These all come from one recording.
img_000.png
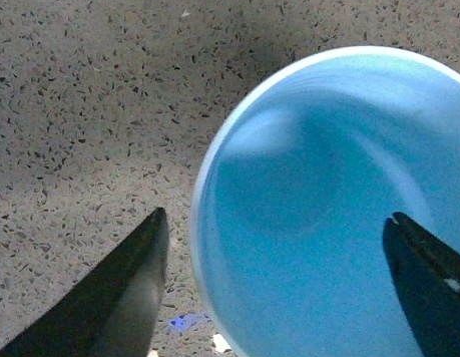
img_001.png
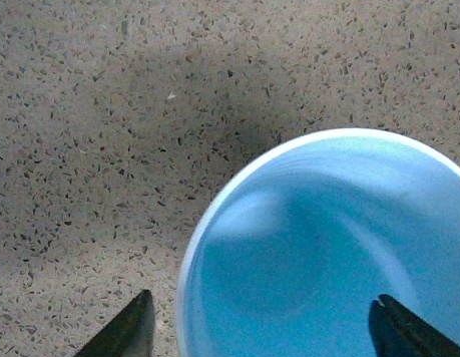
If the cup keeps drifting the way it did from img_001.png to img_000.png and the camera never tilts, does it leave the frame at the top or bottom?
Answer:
Top.
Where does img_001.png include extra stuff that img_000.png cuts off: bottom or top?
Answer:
Top.
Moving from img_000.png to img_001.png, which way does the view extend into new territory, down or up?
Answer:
Up.
